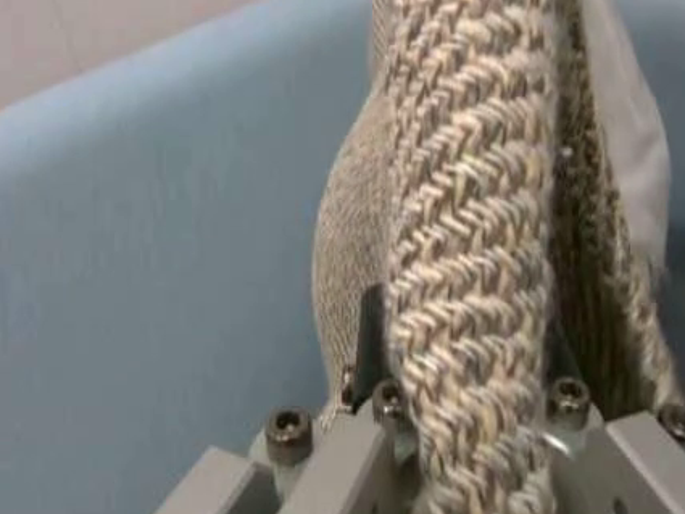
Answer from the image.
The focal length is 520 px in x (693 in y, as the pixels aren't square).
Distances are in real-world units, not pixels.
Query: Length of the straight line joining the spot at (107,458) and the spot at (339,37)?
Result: Close to 43.3 cm.
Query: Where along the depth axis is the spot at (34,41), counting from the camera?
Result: Around 58.6 cm.
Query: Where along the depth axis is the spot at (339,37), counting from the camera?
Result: The depth is 64.3 cm.
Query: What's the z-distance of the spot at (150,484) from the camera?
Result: Approximately 57.3 cm.
